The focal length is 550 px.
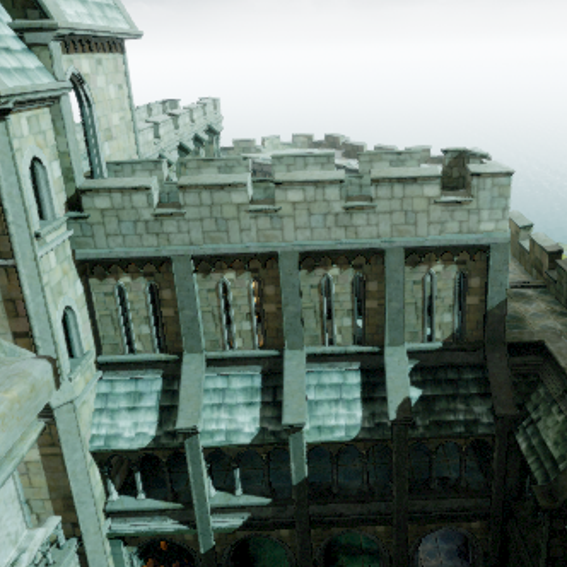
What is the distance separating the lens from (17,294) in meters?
15.2

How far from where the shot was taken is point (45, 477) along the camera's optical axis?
1723 cm

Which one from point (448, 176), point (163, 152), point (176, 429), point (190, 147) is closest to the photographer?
point (176, 429)

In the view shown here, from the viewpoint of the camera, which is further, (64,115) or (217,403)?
(217,403)

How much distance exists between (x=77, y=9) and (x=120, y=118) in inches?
183

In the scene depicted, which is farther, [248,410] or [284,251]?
[248,410]

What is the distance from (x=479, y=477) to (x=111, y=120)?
700 inches

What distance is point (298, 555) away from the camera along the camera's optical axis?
1931 cm

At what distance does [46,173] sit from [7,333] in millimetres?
4415

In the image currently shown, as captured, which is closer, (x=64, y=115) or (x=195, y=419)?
(x=64, y=115)

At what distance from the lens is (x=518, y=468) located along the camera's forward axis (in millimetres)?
17127

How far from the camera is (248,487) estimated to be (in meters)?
19.3

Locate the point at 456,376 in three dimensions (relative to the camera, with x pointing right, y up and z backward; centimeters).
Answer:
(567, -294, -1748)

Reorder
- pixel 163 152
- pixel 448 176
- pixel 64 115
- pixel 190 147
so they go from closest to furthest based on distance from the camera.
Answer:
pixel 64 115
pixel 448 176
pixel 163 152
pixel 190 147

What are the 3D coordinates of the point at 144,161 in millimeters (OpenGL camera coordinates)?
(-4704, 4315, -19248)

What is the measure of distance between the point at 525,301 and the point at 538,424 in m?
6.42

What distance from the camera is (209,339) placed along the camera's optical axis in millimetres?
18134

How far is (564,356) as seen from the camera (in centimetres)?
1615

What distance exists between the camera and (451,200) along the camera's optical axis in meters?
15.4

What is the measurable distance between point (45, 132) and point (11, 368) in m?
15.3

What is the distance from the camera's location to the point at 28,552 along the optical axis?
2.21m

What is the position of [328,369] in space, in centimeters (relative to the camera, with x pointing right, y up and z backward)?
(158, -273, -1810)

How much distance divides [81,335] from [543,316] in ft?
52.4
